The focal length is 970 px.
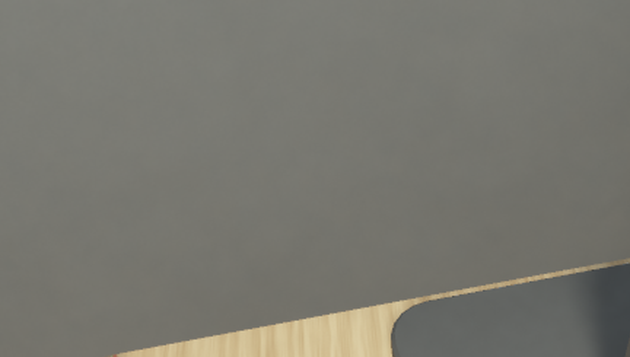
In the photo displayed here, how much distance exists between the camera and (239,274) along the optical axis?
1.081 ft

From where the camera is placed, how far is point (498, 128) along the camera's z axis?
311 millimetres

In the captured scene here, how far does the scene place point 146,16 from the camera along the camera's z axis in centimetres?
26.0

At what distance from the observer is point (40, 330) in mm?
327

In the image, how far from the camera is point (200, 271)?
325mm

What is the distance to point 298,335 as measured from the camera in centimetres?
49.2

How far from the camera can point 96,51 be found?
264 millimetres

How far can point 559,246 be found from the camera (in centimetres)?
35.4
